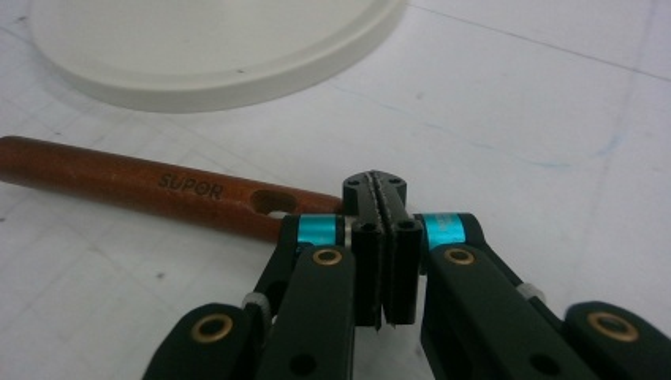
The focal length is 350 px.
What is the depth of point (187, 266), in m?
0.110
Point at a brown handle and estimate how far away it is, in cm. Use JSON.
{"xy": [225, 201], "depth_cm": 9.8}
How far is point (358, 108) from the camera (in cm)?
14.4
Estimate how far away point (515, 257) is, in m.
0.107
